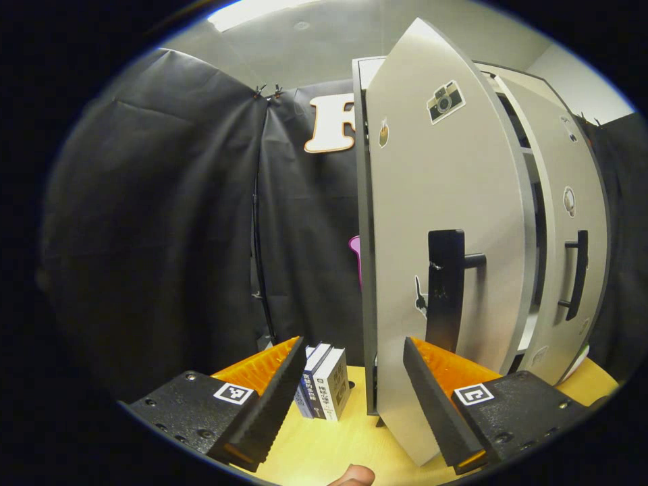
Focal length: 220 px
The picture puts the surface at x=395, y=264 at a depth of 26.8 cm.
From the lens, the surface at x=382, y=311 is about 31.0 cm away.
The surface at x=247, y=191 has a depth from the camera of 69.8 cm.
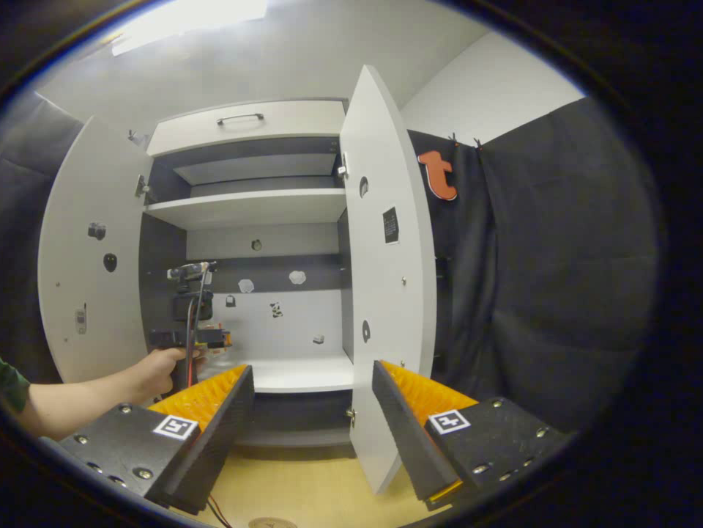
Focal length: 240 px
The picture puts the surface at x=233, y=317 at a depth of 64.5 cm.
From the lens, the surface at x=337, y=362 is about 60.0 cm away.
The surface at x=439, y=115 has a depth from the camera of 141.9 cm.
